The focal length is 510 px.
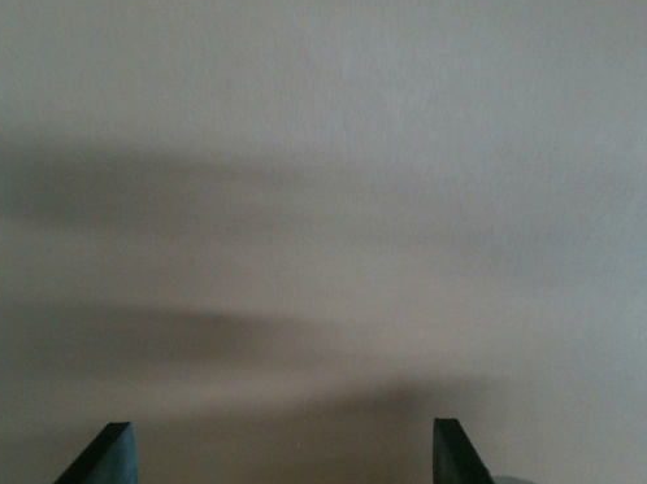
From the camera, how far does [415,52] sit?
0.785 feet

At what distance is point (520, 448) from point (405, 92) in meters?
0.214

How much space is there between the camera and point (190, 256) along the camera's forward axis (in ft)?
0.789

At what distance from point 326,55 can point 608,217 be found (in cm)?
17.6

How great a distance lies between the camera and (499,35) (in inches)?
9.63

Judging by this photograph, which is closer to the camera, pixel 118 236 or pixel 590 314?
pixel 118 236

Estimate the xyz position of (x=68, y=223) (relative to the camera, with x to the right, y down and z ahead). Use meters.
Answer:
(-0.117, -0.008, 0.228)

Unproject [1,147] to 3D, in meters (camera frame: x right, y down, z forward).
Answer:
(-0.140, -0.041, 0.216)

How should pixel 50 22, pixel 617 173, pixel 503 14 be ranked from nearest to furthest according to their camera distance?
pixel 50 22 < pixel 503 14 < pixel 617 173

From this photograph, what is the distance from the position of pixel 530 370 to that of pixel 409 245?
10.6 centimetres

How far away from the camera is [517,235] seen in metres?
0.268

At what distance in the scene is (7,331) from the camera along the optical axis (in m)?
0.233

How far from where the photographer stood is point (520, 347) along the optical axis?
0.282 m

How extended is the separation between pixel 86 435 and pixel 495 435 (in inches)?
8.75

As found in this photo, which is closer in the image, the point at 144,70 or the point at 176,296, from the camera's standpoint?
the point at 144,70

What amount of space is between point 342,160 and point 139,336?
0.131m

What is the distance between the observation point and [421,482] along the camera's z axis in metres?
0.288

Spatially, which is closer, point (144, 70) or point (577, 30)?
point (144, 70)

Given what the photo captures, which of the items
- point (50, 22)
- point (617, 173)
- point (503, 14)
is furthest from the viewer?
point (617, 173)

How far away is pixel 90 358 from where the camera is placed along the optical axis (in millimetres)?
242

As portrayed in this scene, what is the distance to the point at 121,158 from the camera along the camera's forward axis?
22.6 cm

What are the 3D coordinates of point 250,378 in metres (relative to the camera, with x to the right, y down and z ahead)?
(-0.038, 0.070, 0.258)

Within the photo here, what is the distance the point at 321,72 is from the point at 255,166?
2.12 inches
